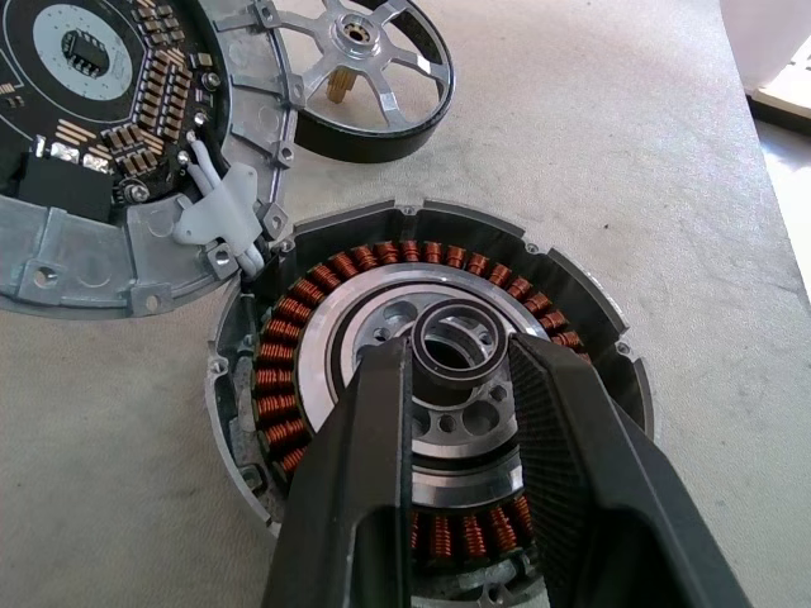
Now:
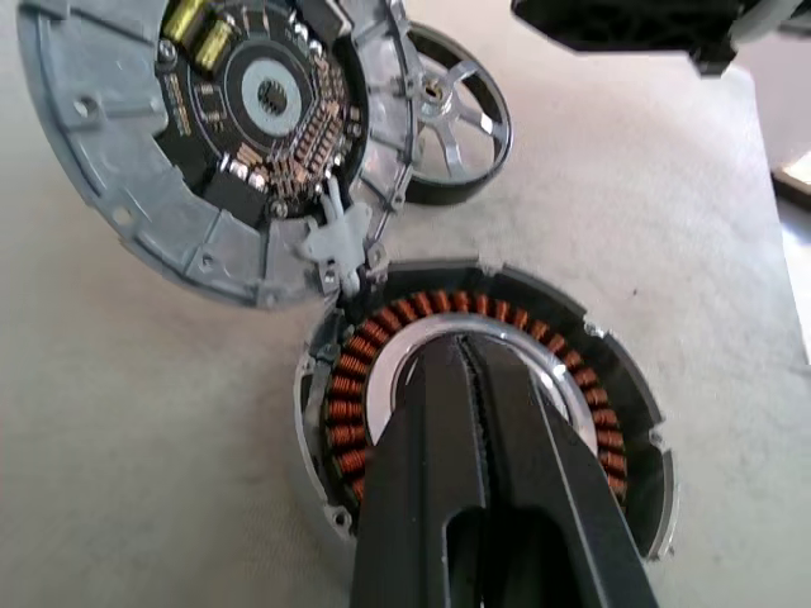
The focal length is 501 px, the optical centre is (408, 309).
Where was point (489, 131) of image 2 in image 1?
[429, 72]
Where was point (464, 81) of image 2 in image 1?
[393, 20]
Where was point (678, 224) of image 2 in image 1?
[648, 149]
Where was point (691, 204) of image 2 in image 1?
[660, 126]
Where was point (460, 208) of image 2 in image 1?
[406, 161]
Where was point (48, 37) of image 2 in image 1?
out of view
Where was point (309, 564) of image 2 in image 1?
[258, 578]
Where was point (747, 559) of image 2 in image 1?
[754, 499]
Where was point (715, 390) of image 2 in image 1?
[704, 321]
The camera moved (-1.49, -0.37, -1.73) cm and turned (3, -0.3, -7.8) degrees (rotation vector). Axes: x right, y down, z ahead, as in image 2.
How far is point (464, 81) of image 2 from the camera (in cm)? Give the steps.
Same point in image 1: (393, 20)
Lens distortion: small
Without the rotation = (393, 20) rotated by (-3, 0.3, 7.8) degrees = (433, 55)
Shift in x = 433 − 464 = -31 px
Pixels from centre = 433 − 408 = 25 px
Depth = (focal length × move right − pixels from centre × move ahead) / shift = (501 × (-1.49) − 25 × (-1.73)) / (-31) = (-746.49 − (-43.25)) / (-31) = -703.24 / (-31) = 22.7 cm
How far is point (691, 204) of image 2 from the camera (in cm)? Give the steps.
Same point in image 1: (660, 126)
Lens distortion: small
Without the rotation = (660, 126) rotated by (-3, 0.3, 7.8) degrees = (680, 190)
Shift in y = 190 − 204 = -14 px
Pixels from centre = 190 − 309 = -119 px
Depth = (focal length × move down − pixels from centre × move ahead) / shift = (501 × (-0.37) − (-119) × (-1.73)) / (-14) = (-185.37 − 205.87) / (-14) = -391.24 / (-14) = 27.9 cm
